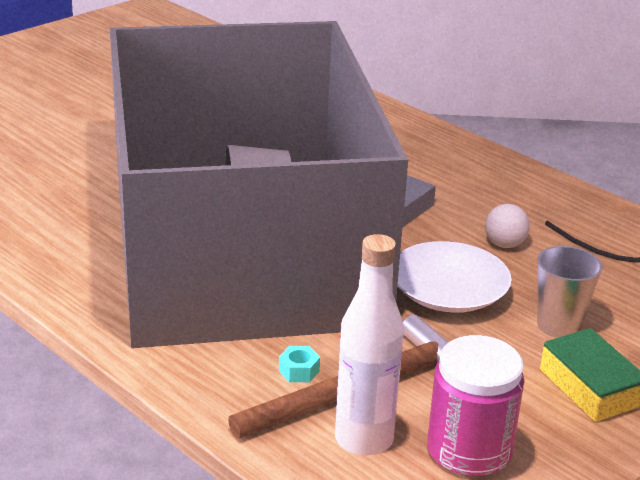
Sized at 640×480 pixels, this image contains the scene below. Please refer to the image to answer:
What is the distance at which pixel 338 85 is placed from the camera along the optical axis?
5.138 feet

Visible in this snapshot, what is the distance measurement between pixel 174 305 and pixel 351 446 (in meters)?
0.261

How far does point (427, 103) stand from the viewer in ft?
12.786

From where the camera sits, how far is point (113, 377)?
1.276 m

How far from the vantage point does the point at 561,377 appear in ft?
4.197

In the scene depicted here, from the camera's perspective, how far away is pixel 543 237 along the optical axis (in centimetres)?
155.9

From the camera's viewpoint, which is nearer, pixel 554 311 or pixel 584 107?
pixel 554 311

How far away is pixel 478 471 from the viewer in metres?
1.156

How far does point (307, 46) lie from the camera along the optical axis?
1.594 meters

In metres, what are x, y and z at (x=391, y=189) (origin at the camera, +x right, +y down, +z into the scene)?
(0.077, -0.054, 1.273)

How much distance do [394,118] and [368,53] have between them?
2004mm

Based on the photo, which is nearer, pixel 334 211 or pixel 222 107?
pixel 334 211

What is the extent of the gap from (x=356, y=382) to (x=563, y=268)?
1.190 ft

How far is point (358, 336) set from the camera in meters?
1.116

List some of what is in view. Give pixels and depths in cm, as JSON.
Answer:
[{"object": "sponge", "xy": [592, 374], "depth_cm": 124.9}, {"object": "bottle", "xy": [370, 355], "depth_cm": 112.1}]

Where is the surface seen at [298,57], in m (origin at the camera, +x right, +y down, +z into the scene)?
(-0.029, -0.246, 1.600)

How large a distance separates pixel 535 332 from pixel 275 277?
314mm
